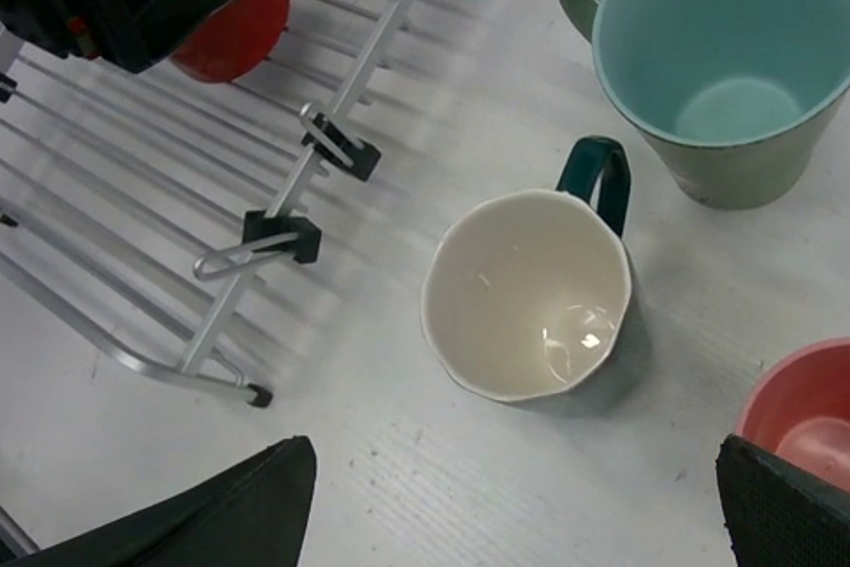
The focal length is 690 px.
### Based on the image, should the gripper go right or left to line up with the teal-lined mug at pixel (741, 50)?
right

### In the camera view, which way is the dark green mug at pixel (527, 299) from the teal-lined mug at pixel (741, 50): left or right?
left

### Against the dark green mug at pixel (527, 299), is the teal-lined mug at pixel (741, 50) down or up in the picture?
up

